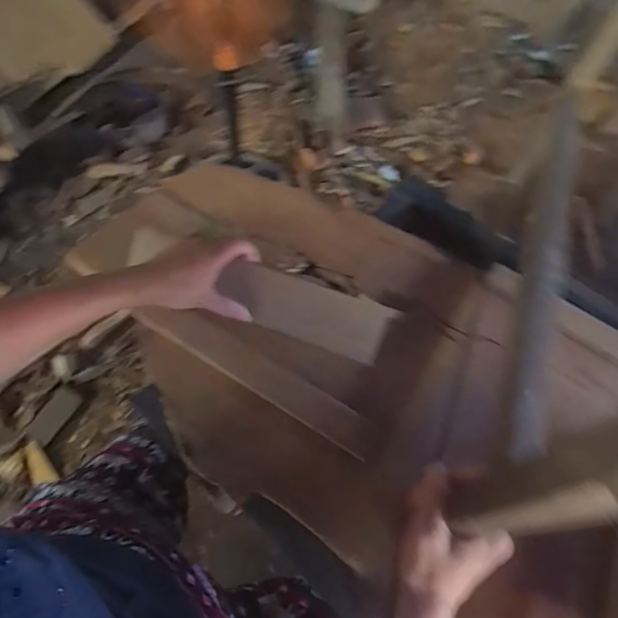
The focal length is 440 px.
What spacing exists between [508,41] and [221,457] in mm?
2414

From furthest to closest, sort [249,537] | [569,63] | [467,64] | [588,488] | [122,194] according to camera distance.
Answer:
[569,63]
[467,64]
[122,194]
[249,537]
[588,488]

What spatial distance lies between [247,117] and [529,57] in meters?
1.40

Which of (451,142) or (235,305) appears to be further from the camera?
(451,142)

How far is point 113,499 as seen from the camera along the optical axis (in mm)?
542

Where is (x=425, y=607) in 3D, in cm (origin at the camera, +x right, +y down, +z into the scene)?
(8.5, 21.8, 32.3)

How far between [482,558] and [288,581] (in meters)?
0.33

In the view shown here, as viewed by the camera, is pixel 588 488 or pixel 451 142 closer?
pixel 588 488

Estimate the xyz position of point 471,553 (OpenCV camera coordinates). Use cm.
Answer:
(11.8, 17.8, 32.0)

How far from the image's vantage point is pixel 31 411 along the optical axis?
3.962ft

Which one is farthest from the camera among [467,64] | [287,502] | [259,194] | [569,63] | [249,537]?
[569,63]

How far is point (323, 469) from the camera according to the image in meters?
0.45

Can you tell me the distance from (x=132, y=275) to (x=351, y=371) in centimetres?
26.7

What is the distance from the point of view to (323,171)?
5.632ft

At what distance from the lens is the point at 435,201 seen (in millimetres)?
666

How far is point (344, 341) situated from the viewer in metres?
0.52

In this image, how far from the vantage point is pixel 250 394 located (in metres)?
0.49

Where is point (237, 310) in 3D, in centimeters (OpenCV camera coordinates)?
(-8.3, 0.2, 51.5)

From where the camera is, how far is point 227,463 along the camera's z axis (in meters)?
0.45

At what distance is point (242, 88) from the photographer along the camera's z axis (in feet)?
5.95

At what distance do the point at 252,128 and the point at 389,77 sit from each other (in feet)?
2.24

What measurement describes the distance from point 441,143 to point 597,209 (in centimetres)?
63.2

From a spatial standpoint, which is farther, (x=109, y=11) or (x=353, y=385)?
(x=109, y=11)
